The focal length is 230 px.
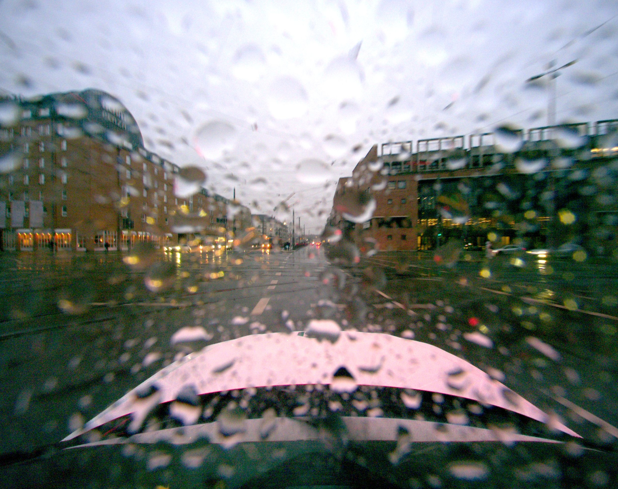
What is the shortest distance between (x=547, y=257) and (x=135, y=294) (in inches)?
987

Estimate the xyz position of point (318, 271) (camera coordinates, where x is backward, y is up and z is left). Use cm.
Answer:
(-1270, -152, -28)

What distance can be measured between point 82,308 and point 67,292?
118 inches

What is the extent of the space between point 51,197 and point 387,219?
61.2m

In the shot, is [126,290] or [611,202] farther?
[611,202]

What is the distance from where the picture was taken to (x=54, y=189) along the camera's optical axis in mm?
39431

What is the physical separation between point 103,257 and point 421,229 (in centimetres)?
5733

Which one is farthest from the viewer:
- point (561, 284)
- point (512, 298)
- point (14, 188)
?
point (14, 188)

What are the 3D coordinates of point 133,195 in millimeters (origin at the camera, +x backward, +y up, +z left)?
(-47583, 9599, 36920)

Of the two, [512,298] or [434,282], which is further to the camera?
[434,282]

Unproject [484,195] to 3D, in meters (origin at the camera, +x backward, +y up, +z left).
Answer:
(-36.64, 7.41, -27.09)

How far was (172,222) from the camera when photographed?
60.3m

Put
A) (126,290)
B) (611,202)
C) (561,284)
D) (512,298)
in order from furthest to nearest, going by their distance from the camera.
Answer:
1. (611,202)
2. (561,284)
3. (126,290)
4. (512,298)

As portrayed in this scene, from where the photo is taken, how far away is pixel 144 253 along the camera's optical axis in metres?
42.8

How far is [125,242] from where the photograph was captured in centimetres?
4135

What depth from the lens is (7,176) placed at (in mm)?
40961

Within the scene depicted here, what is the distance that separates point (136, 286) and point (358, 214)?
5426 centimetres

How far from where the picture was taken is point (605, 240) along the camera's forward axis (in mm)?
34954

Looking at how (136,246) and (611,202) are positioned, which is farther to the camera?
(136,246)

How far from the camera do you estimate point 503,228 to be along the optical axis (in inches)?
1408

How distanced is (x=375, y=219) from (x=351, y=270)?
34.6 meters

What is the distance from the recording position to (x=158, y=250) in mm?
55499

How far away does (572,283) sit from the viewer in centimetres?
860
